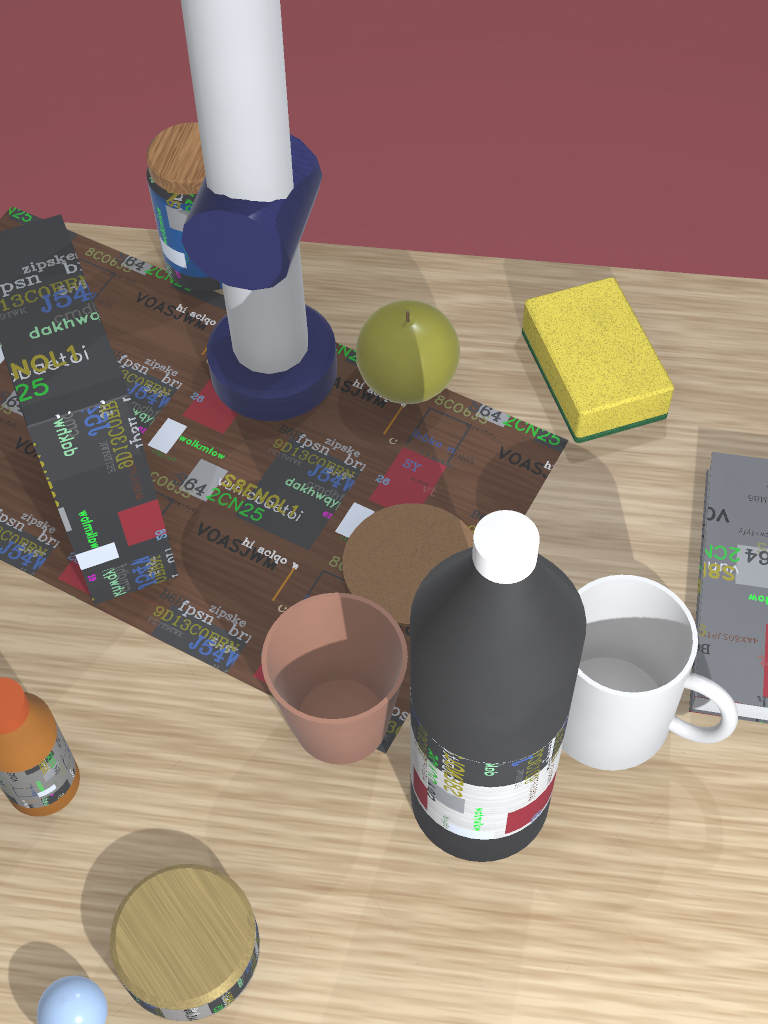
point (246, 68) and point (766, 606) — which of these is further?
point (766, 606)

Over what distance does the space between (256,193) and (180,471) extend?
0.24 meters

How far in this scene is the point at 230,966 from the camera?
2.740 feet

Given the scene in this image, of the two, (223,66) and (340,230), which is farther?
(340,230)

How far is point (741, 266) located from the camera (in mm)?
1994

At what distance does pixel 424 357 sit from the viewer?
1038 millimetres

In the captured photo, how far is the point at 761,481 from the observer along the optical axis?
1021 mm

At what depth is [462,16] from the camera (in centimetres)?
228.2

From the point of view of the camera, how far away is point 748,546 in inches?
39.09

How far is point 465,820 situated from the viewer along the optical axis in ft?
2.78

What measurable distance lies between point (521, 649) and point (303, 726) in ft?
0.73

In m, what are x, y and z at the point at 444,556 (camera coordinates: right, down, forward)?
(0.042, 0.031, 1.015)

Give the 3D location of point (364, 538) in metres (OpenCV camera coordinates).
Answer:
(-0.014, 0.019, 1.024)

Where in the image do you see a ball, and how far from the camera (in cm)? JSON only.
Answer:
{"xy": [72, 1002], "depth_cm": 82.1}

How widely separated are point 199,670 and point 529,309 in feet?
1.20

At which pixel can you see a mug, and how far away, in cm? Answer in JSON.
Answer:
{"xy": [634, 659], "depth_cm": 96.3}

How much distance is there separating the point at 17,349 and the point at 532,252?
1.26 meters

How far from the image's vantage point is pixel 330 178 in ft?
6.88

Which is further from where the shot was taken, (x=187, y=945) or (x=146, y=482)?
(x=146, y=482)
